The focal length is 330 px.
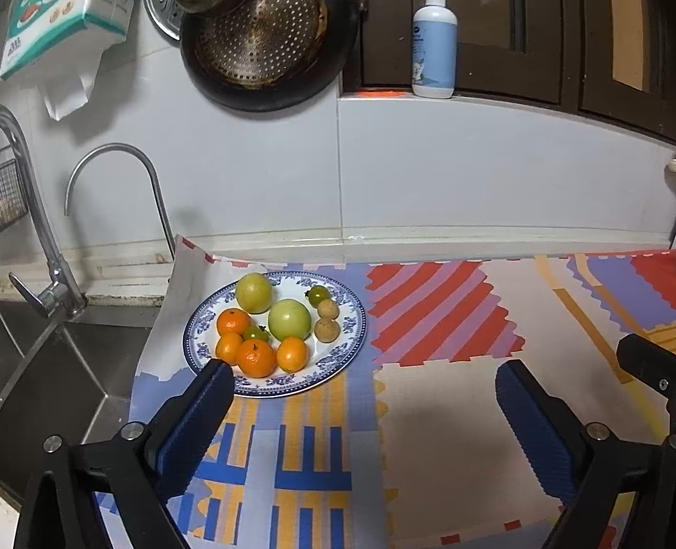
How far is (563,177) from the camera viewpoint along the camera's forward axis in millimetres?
417

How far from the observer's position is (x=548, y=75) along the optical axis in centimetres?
38.8

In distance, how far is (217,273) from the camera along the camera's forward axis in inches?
18.27

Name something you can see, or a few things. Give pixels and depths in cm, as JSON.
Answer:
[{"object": "blue-rimmed plate", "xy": [352, 335], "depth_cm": 36.3}]

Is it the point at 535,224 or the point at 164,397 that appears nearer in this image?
the point at 164,397

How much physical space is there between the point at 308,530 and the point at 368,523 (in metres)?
0.045

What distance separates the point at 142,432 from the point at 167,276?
502 millimetres

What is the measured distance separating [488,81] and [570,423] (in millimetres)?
514

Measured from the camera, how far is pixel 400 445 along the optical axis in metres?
0.254

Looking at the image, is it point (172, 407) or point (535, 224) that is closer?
point (172, 407)

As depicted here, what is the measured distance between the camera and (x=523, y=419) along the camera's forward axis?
0.081 meters

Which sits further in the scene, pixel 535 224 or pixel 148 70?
pixel 535 224

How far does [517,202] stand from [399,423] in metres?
0.375

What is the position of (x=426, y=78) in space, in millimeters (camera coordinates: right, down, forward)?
(112, -259, 370)

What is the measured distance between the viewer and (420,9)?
32.3 cm

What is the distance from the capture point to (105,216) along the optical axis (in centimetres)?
47.6

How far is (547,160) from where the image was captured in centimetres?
40.6

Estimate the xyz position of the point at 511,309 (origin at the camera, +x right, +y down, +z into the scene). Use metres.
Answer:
(0.229, 0.047, 0.395)
